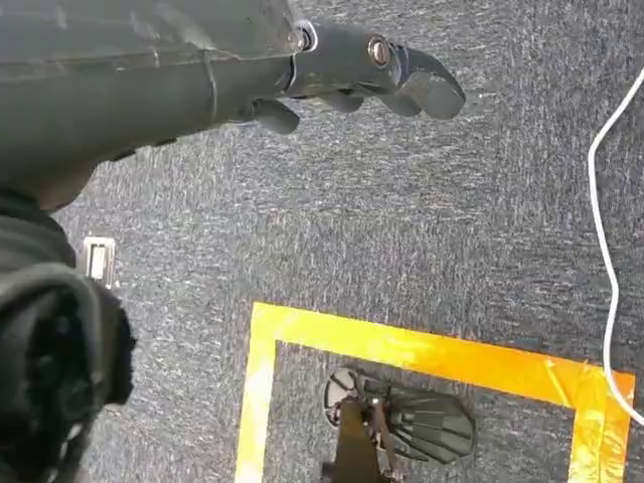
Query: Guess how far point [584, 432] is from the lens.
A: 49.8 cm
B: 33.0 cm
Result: A
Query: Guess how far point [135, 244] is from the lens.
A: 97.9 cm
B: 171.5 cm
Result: A
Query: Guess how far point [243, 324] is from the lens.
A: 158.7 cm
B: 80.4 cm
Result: B
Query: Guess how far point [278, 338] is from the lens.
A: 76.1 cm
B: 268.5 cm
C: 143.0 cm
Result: A
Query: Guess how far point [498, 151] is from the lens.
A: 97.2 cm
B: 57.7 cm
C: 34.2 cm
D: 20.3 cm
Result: B
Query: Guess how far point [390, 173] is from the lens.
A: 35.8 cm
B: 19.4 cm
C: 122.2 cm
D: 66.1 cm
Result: D
